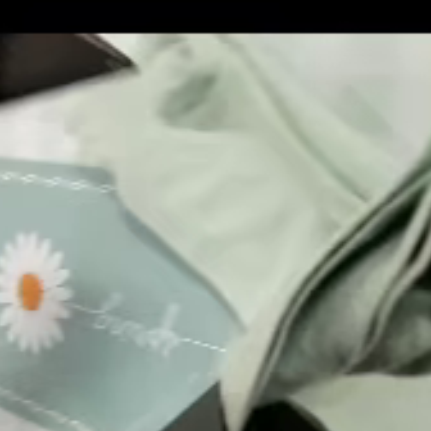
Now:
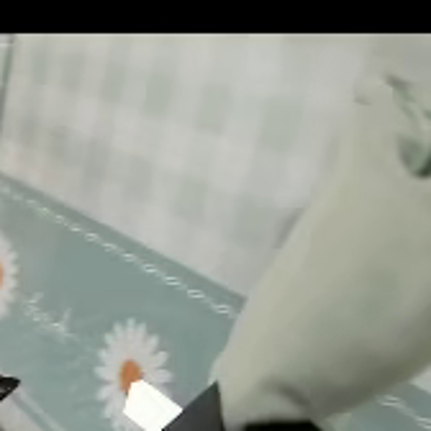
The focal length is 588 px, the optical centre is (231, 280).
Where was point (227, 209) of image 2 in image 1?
[118, 85]
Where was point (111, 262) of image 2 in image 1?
[8, 179]
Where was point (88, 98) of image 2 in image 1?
out of view
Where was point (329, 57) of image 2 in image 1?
out of view
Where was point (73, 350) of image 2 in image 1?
out of view
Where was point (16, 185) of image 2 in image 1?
out of view
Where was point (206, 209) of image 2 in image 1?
[98, 92]
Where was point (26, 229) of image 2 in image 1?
out of view
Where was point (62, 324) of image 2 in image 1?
out of view
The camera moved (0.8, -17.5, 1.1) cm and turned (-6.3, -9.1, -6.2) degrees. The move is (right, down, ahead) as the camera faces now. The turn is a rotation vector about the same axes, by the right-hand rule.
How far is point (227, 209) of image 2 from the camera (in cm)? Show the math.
Match in image 1: (118, 85)
Lens distortion: small
With the camera's turn undone = (118, 85) rotated by (6.3, 9.1, 6.2) degrees = (236, 7)
Disparity in y = 7 - 209 = -202 px
Pixels from centre = 7 - 280 = -273 px
Depth = (focal length * move down - pixels from centre * move ahead) / disparity = (588 * (-17.5) - (-273) * 1.1) / (-202) = (-10290 - (-300.3)) / (-202) = -9989.7 / (-202) = 49.5 cm
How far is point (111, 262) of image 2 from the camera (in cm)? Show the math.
Match in image 1: (8, 179)
Lens distortion: small
With the camera's turn undone = (8, 179) rotated by (6.3, 9.1, 6.2) degrees = (120, 99)
Disparity in y = 99 - 262 = -163 px
Pixels from centre = 99 - 280 = -181 px
Depth = (focal length * move down - pixels from centre * move ahead) / disparity = (588 * (-17.5) - (-181) * 1.1) / (-163) = (-10290 - (-199.1)) / (-163) = -10090.9 / (-163) = 61.9 cm
